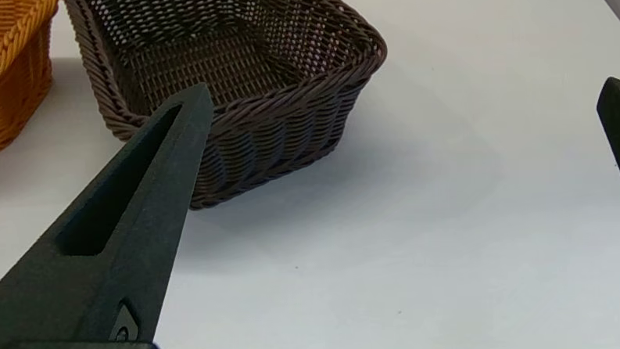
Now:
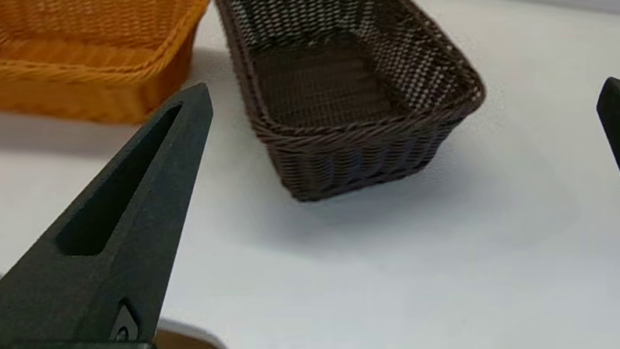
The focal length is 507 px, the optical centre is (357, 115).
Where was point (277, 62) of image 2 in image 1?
[155, 60]
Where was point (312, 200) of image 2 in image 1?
[207, 205]
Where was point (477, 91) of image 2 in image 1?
[377, 50]
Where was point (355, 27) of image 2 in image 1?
[241, 11]
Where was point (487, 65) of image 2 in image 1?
[391, 34]
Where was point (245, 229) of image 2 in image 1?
hidden
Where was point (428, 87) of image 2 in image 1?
[326, 57]
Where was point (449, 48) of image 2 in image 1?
[341, 9]
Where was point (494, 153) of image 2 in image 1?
[410, 121]
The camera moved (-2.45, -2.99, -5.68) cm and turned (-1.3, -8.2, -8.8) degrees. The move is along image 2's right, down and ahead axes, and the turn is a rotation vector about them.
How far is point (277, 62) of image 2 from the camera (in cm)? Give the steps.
In image 1: (155, 60)
Lens distortion: small
Corrected for the turn = (155, 60) rotated by (1.3, 8.2, 8.8) degrees = (245, 27)
Parallax in y = 27 - 62 = -35 px
Pixels from centre = 27 - 115 = -88 px
Depth = (focal length * move down - pixels from centre * move ahead) / parallax = (507 * (-2.99) - (-88) * (-5.68)) / (-35) = (-1515.93 - 499.84) / (-35) = -2015.77 / (-35) = 57.6 cm
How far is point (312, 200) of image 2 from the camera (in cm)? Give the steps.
In image 1: (207, 205)
Lens distortion: small
Corrected for the turn = (207, 205) rotated by (1.3, 8.2, 8.8) degrees = (273, 173)
Parallax in x = 273 - 312 = -39 px
Pixels from centre = 273 - 357 = -84 px
Depth = (focal length * move right - pixels from centre * move ahead) / parallax = (507 * (-2.45) - (-84) * (-5.68)) / (-39) = (-1242.15 - 477.12) / (-39) = -1719.27 / (-39) = 44.1 cm
